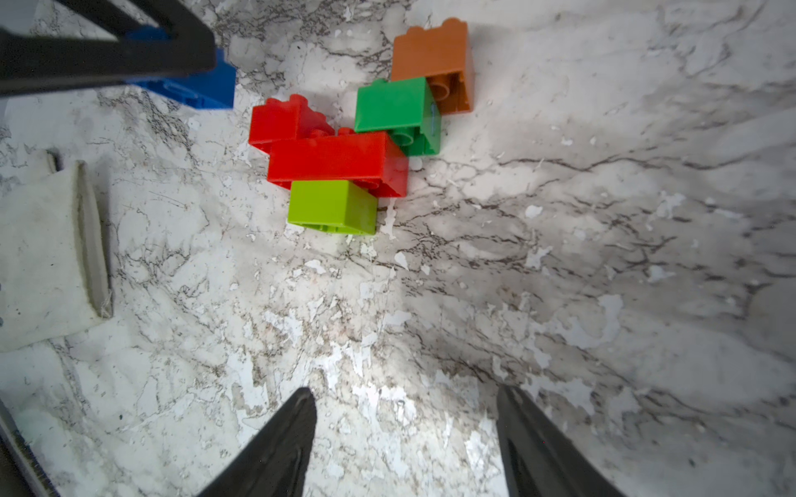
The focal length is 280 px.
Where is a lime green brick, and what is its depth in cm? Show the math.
Pixel: (330, 206)
Endpoints: (289, 202), (376, 210)
Size in pixels = √((376 - 289)² + (210 - 202)²) = 87 px
Real size ≈ 4.2 cm
Depth = focal length × real size / size in pixels = 280 × 4.2 / 87 = 13.5 cm
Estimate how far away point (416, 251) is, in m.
0.142
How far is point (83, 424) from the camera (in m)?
0.228
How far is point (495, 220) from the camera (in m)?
0.130
